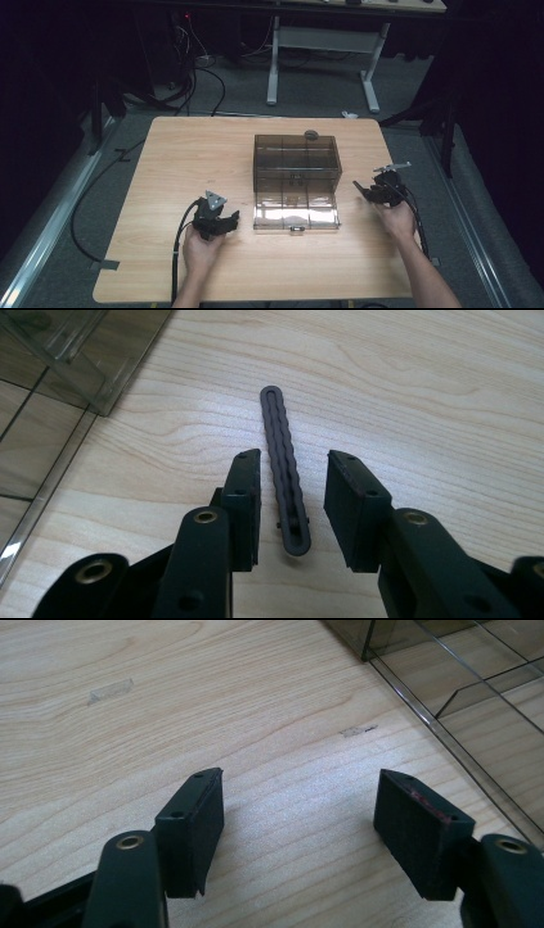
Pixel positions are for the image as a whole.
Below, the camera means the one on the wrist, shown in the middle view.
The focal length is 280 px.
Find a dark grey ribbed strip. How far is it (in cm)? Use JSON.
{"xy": [282, 458], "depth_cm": 12.3}
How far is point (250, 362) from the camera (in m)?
0.146
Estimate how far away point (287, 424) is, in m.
0.131
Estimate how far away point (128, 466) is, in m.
0.128
